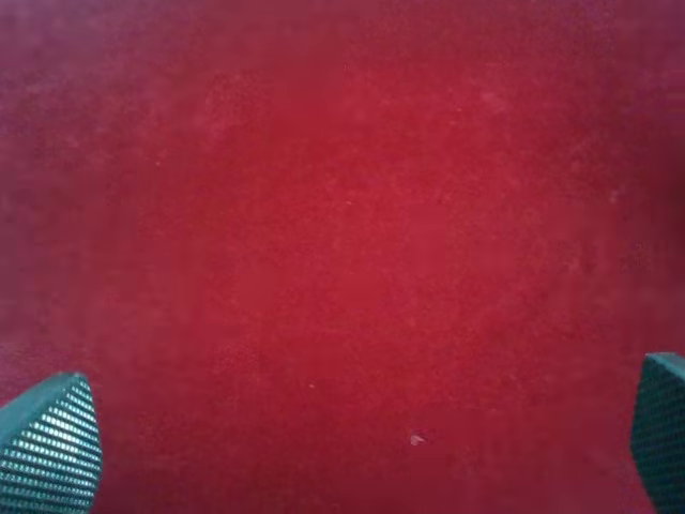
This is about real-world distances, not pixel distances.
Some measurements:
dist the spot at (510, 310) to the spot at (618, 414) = 8.2 cm
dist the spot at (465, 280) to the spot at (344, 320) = 8.1 cm
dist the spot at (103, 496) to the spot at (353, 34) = 38.8 cm
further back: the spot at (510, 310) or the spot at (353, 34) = The spot at (353, 34)
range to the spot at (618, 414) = 36.2 cm
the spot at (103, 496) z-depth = 34.3 cm
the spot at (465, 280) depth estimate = 40.9 cm
